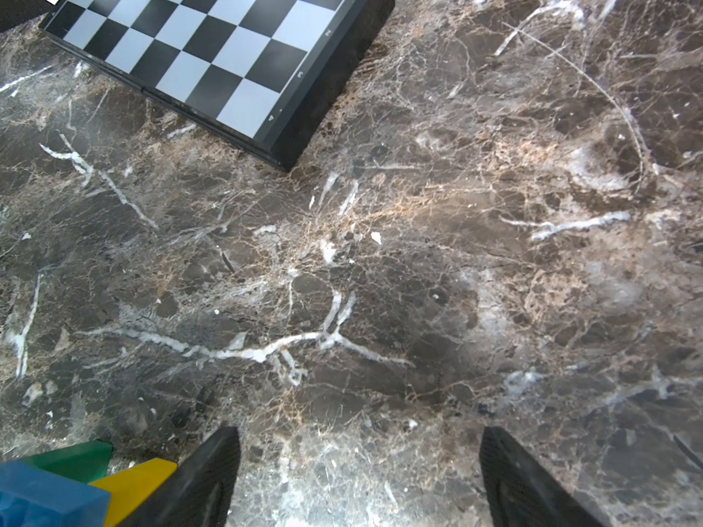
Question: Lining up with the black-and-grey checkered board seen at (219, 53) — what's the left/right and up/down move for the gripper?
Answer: 0.097 metres left, then 0.121 metres up

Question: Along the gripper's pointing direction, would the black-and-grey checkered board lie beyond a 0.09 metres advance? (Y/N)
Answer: Y

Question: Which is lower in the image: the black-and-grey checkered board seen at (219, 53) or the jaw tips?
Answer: the jaw tips

